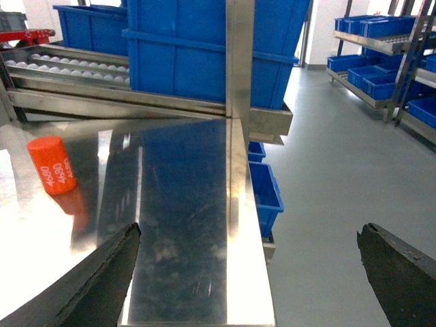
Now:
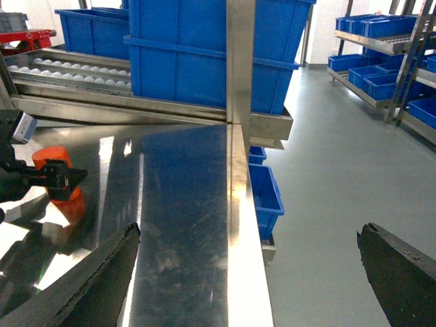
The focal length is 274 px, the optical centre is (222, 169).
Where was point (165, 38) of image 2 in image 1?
[163, 31]
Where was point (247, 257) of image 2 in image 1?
[247, 246]
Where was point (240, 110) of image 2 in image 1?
[239, 104]
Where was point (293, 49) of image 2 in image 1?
[293, 43]
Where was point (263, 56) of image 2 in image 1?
[263, 50]
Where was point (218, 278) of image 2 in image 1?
[217, 267]
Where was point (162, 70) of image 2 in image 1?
[161, 64]
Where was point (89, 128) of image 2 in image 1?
[87, 122]
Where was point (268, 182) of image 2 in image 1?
[268, 179]
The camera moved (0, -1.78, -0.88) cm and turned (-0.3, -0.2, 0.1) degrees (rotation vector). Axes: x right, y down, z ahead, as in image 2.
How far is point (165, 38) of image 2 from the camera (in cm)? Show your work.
Same point in image 1: (163, 31)
Lens distortion: small
Corrected for the turn = (163, 31) rotated by (0.3, 0.2, -0.1) degrees = (164, 29)
Disparity in y = 29 - 38 = -9 px, too small to triangulate
Depth by eye ~ 72.8 cm
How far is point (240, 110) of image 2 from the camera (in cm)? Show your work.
Same point in image 1: (239, 104)
Lens distortion: small
Corrected for the turn = (239, 104) rotated by (0.3, 0.2, -0.1) degrees = (240, 102)
Disparity in y = 102 - 110 = -8 px, too small to triangulate
Depth by eye ~ 72.5 cm
